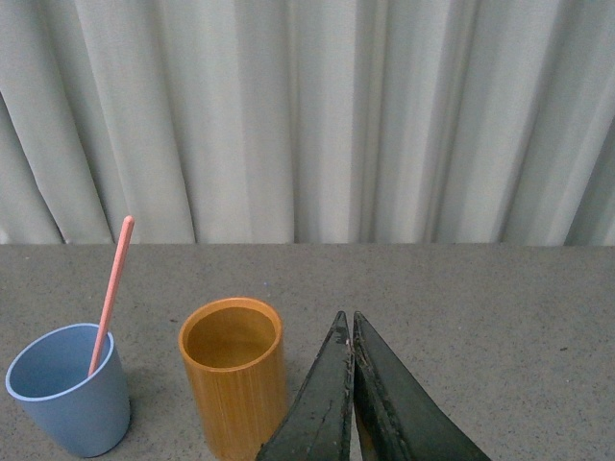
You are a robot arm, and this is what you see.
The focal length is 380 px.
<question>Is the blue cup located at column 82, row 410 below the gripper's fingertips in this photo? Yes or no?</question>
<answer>yes</answer>
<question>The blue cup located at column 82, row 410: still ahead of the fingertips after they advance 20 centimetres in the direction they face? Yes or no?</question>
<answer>no</answer>
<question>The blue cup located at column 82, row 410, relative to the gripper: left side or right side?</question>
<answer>left</answer>
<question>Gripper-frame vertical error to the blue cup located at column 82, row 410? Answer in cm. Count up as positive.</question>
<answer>-20.5</answer>
